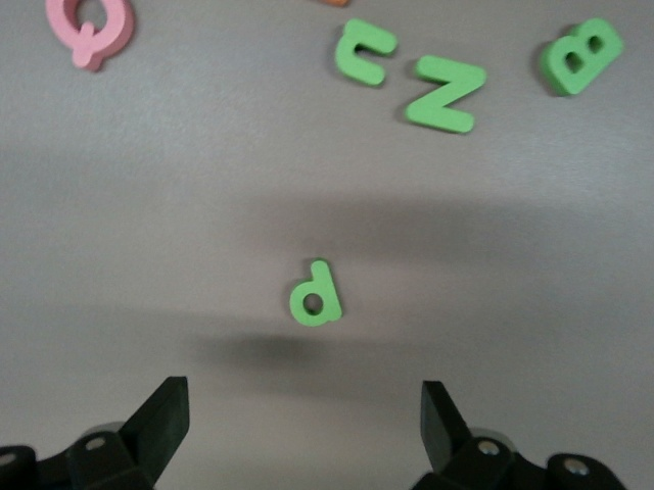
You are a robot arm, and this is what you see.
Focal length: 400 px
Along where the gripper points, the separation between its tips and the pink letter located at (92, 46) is 2.0 centimetres.
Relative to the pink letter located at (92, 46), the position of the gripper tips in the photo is lower.
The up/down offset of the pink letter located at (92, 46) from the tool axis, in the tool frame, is 15.0 centimetres up.
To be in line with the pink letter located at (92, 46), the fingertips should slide 9.3 centimetres to the left.
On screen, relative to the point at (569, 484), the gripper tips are higher.
